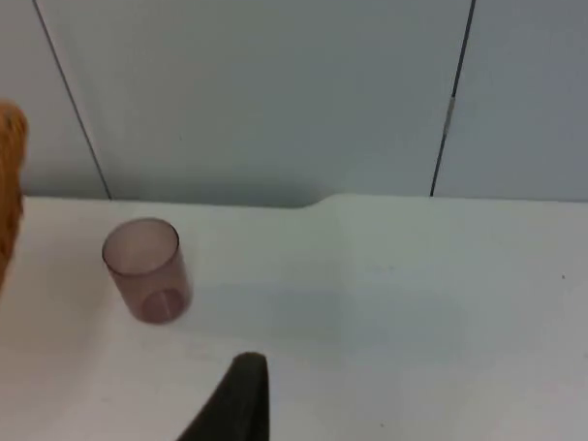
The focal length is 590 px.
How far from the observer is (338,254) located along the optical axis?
2.129ft

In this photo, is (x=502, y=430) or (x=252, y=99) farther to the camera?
(x=252, y=99)

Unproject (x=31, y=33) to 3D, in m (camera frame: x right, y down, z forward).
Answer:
(-0.259, -0.184, 0.592)

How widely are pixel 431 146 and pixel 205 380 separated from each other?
34.8cm

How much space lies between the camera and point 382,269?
0.633 meters

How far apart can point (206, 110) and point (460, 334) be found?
1.158ft

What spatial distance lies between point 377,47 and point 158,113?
0.249 m

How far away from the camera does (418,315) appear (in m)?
0.590

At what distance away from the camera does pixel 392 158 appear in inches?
26.69

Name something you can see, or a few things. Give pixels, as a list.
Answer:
- translucent purple cup [146, 268]

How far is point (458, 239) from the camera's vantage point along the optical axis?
0.662 metres

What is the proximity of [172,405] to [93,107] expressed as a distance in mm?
338

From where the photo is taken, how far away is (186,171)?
0.721 meters

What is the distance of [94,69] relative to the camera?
619 millimetres

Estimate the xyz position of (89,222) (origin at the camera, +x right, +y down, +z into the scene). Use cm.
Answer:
(-23.7, 0.2, 68.9)

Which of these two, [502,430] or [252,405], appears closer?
[252,405]

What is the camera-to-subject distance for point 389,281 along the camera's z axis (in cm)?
62.1

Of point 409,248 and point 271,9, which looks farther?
point 409,248
